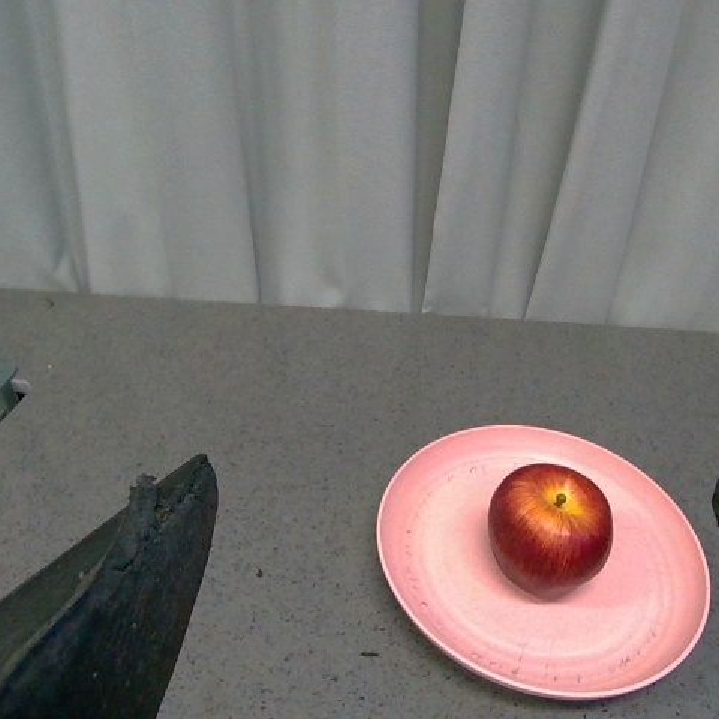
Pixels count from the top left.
Hooking the plate at (626, 628) and towing it rightward across the picture would take it which way, away from the centre or toward the centre?
=> Away from the centre.
Is the apple at (550, 516) closest to the right or left edge of the photo?
=> Right.
